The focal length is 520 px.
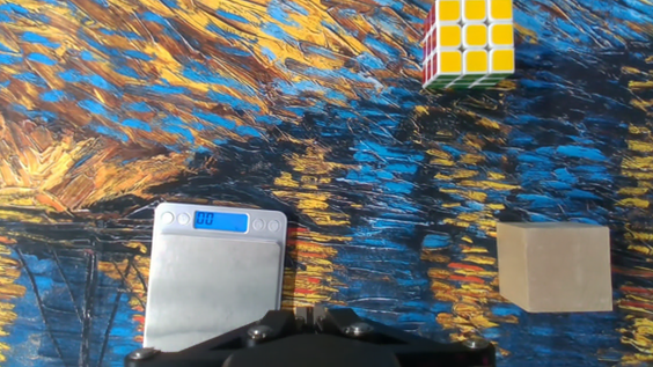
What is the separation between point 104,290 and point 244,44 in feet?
0.753

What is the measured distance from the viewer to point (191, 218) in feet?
1.362

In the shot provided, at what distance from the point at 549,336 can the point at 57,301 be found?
15.63 inches

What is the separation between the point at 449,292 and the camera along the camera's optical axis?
0.426m

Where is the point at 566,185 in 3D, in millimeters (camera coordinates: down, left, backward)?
(2, -195, -428)

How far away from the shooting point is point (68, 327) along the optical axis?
0.424 meters

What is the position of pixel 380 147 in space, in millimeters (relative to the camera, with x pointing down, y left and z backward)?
(-29, -44, -428)

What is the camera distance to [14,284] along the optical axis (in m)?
0.424

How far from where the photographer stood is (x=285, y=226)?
417mm

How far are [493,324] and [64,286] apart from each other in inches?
13.68

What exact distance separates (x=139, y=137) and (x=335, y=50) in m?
0.175

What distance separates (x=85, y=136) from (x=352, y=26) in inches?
9.32

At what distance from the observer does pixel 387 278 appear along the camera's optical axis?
16.75 inches

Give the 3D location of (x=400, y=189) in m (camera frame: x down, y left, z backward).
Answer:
(0.005, -0.060, -0.427)

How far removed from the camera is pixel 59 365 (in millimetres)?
423

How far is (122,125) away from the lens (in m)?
0.425

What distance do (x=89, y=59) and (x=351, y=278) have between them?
0.913 feet

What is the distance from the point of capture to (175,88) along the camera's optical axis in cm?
42.6
